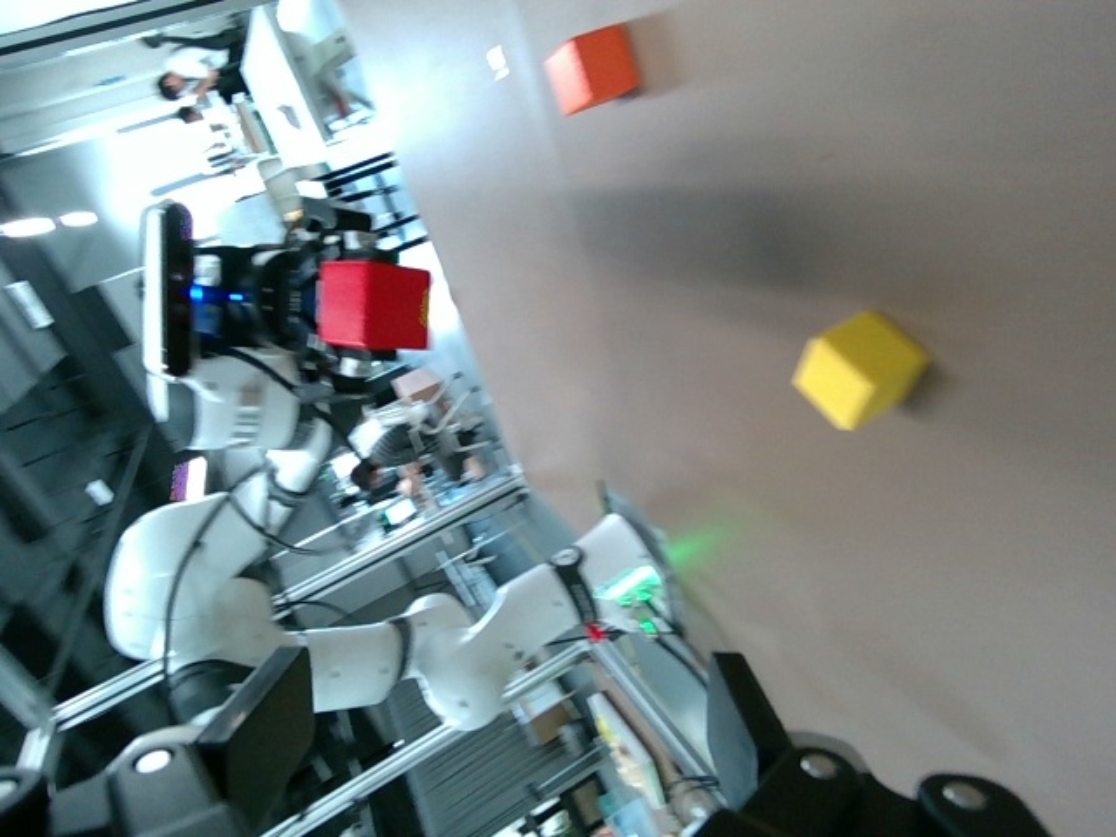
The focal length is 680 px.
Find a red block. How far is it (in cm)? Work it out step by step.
Pixel: (374, 304)
Endpoints: (320, 303), (428, 307)
Span in the image = sqrt((428 - 320)^2 + (307 - 303)^2) = 108 px
Real span: about 6.5 cm
Depth = focal length * real span / span in the image = 680 * 6.5 / 108 = 40.9 cm
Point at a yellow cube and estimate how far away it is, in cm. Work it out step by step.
Pixel: (858, 367)
Endpoints: (820, 408), (895, 328)
Span in the image = sqrt((895 - 820)^2 + (408 - 328)^2) = 110 px
Real span: about 6.7 cm
Depth = focal length * real span / span in the image = 680 * 6.7 / 110 = 41.4 cm
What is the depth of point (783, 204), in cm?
46.3
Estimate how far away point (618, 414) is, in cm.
91.6
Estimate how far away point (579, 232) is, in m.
0.771
